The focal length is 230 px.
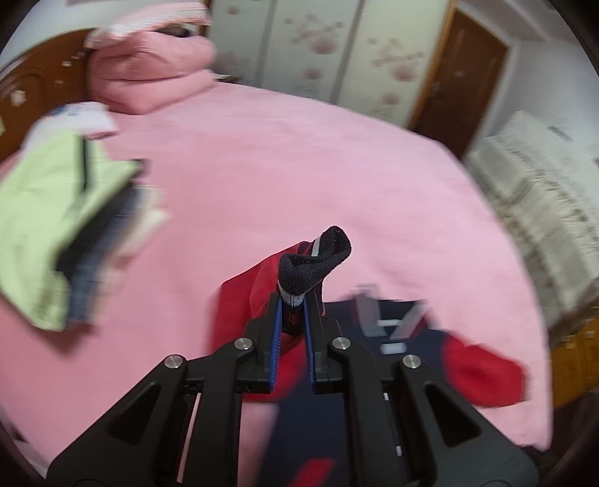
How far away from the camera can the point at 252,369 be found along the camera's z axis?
0.225 ft

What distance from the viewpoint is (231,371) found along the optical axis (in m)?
0.062

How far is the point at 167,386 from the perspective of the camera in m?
0.053

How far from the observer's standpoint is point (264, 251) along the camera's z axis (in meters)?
0.359
